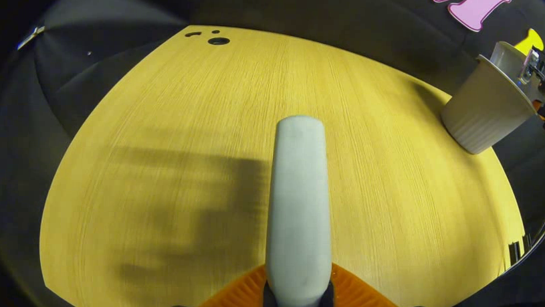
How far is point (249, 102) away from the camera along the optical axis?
13.85 inches

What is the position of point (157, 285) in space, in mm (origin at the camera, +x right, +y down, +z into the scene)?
(-124, 148, 156)

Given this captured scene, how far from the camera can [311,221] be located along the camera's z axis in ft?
0.363

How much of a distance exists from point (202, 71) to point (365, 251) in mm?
452

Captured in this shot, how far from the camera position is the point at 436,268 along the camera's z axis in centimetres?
21.1

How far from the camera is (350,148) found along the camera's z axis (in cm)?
33.1

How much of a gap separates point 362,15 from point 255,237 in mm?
681

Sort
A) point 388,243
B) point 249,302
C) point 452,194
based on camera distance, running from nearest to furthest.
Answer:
point 249,302 < point 388,243 < point 452,194

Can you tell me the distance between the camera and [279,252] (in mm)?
103

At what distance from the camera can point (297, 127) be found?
0.481 feet

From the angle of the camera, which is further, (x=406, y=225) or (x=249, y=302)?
(x=406, y=225)

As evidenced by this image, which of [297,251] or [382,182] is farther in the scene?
[382,182]

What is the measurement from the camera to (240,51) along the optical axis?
1.549 ft

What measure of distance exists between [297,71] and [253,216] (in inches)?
14.88

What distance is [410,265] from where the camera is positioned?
0.213 metres

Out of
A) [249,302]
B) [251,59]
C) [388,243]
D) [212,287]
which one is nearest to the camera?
[249,302]

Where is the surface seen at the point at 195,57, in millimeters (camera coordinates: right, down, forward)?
(-180, -248, 424)

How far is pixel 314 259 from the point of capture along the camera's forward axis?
0.099m

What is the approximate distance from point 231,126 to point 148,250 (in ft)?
0.716

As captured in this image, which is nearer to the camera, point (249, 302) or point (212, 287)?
point (249, 302)

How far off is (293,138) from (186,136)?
0.196 m

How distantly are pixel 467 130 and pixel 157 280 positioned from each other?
728 mm

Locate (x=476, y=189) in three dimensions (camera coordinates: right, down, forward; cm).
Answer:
(50.2, 9.1, 34.2)
